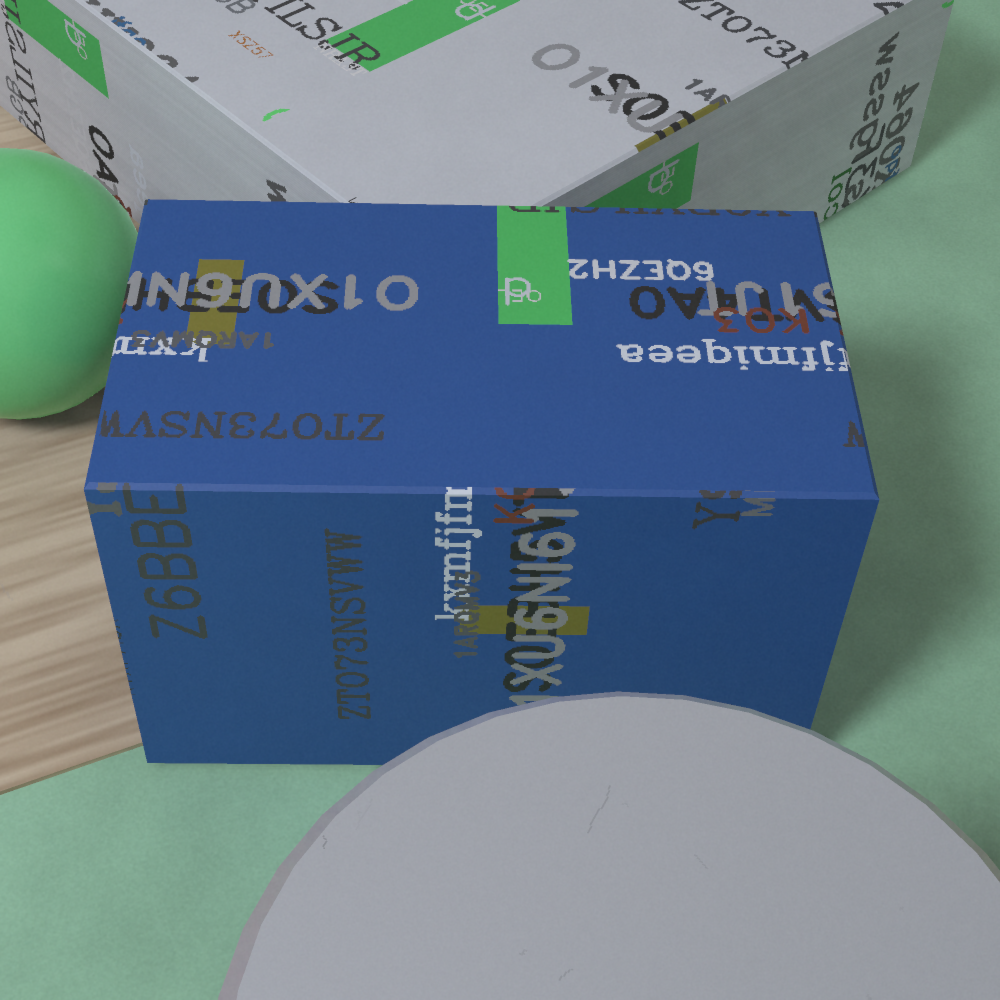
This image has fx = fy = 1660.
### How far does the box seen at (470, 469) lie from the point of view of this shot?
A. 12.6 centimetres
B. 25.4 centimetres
B.

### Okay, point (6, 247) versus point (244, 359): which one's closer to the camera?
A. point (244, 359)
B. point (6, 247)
A.

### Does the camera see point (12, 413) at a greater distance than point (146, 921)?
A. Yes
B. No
A.

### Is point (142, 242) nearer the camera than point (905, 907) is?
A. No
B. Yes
A.

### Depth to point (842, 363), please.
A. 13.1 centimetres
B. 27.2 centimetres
B.

